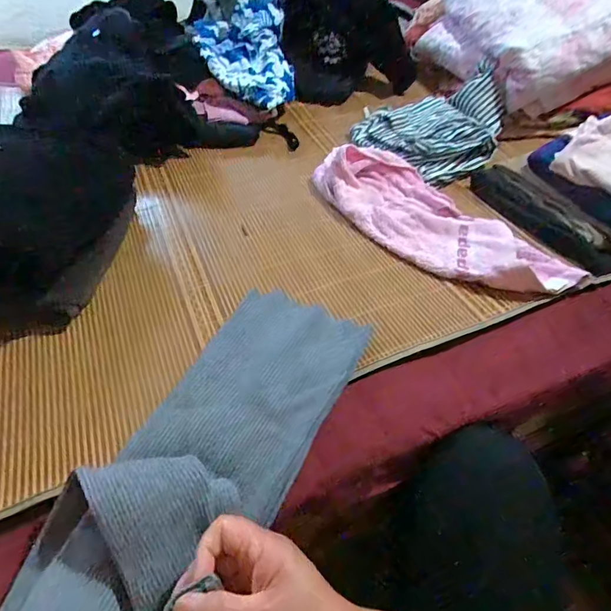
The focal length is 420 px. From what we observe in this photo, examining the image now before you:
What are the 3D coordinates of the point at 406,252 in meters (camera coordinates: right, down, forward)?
(0.155, -0.081, 0.650)

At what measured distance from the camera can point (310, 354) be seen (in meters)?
0.505

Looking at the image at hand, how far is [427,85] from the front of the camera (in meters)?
1.086

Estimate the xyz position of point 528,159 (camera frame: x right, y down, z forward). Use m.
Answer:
(0.381, -0.250, 0.725)

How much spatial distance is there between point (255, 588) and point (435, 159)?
74.1 centimetres

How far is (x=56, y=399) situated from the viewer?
0.481 meters

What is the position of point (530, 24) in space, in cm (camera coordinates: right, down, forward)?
(45.8, -57.4, 86.4)

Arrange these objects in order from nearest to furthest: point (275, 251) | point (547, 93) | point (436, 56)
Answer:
point (275, 251) < point (547, 93) < point (436, 56)

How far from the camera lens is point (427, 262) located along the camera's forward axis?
0.635m

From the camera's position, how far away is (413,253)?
2.128 ft

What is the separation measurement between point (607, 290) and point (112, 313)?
0.693 metres

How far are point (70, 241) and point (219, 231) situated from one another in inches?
8.41

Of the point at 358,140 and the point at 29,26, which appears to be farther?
the point at 29,26

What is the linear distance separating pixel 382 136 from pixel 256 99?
268 mm

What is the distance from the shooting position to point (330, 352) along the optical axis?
1.653 feet

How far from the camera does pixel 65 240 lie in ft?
1.823

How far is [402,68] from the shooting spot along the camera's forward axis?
3.243 ft

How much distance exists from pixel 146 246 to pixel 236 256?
0.136 metres

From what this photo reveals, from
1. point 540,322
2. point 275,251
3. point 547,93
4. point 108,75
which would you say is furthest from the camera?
point 547,93

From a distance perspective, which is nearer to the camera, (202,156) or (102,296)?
(102,296)

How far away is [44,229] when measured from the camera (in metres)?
0.545

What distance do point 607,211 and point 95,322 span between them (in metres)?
0.742

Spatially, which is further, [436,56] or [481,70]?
[436,56]
